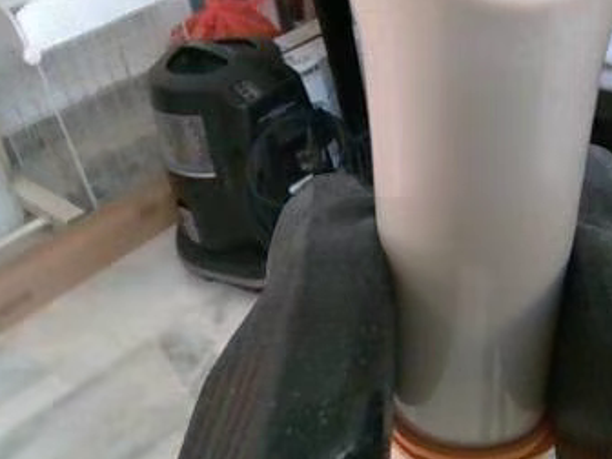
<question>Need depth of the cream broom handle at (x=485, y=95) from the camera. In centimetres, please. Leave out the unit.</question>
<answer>6.0</answer>
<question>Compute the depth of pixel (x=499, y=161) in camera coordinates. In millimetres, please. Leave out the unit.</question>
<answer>64</answer>
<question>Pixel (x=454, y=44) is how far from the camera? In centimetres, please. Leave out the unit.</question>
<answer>5.8</answer>
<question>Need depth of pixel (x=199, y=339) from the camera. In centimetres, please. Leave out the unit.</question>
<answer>127.3</answer>
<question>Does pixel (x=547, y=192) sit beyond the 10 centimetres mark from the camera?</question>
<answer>No</answer>
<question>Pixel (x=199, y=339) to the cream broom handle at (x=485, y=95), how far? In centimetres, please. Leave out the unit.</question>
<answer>124.1</answer>
